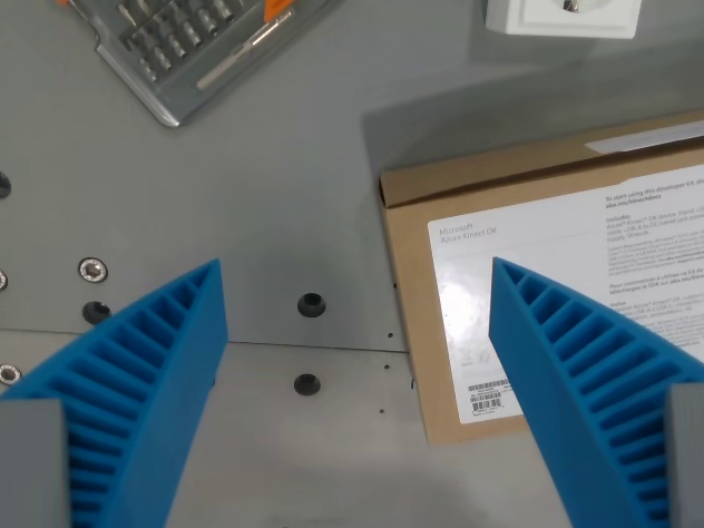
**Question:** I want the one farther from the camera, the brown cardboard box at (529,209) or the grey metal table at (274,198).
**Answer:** grey metal table

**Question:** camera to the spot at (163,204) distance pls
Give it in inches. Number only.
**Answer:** 15.7

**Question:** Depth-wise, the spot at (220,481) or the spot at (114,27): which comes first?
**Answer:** spot at (114,27)

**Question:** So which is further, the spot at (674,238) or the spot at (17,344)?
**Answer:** spot at (17,344)

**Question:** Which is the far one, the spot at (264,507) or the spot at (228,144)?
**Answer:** spot at (264,507)

